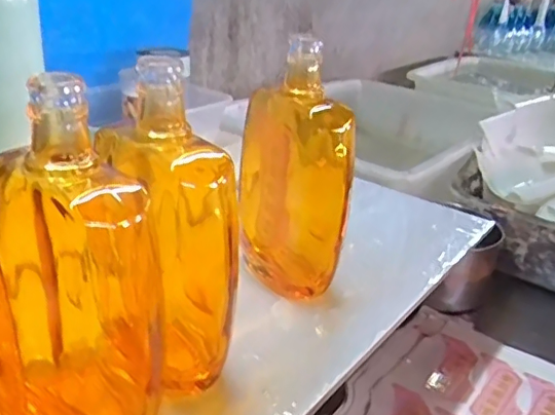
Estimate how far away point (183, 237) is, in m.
0.32
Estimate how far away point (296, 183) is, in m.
0.41
